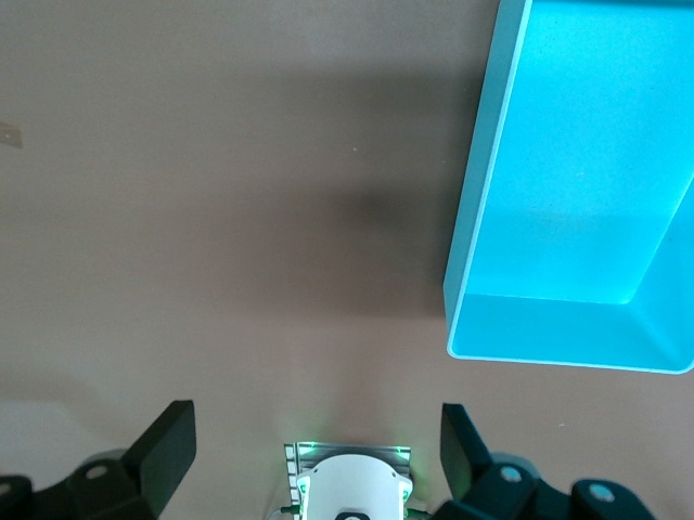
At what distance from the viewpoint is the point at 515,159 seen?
412mm

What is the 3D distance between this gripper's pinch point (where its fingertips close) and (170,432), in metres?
0.057

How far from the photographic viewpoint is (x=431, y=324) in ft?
1.703

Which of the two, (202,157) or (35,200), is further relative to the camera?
(35,200)

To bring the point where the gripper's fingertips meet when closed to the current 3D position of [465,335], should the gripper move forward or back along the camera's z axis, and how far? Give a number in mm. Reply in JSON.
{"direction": "forward", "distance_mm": 270}

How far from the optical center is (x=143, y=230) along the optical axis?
1.543 feet

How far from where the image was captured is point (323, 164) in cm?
42.2

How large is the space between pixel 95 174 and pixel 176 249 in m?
0.112

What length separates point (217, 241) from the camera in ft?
1.553

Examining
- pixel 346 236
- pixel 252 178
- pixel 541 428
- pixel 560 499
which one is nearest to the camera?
pixel 560 499

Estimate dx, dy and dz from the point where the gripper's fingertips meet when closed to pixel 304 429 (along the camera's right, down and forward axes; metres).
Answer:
(-0.058, 0.194, 0.469)

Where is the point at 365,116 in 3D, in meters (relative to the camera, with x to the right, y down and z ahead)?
(0.015, -0.138, 0.397)

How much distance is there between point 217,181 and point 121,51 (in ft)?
0.462

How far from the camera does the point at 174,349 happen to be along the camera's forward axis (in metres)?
0.561

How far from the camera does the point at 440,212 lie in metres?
0.444

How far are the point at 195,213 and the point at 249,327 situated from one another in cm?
16.3

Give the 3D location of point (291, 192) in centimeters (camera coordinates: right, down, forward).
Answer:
(-6.1, -7.3, 43.9)

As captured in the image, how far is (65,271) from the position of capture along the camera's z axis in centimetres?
50.4

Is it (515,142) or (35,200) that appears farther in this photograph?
(35,200)

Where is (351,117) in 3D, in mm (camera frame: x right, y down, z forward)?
(2, -137, 398)

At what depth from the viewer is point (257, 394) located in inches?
23.59

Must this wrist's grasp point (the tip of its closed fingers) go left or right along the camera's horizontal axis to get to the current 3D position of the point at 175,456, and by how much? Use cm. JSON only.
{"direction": "left", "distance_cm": 4.5}

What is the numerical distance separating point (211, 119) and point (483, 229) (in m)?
0.299

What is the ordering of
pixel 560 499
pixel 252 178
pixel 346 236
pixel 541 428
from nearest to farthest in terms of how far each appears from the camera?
pixel 560 499 → pixel 252 178 → pixel 346 236 → pixel 541 428

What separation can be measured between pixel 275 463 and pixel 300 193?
0.471m

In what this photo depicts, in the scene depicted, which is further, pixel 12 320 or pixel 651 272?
pixel 12 320

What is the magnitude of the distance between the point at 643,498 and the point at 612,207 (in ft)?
1.827
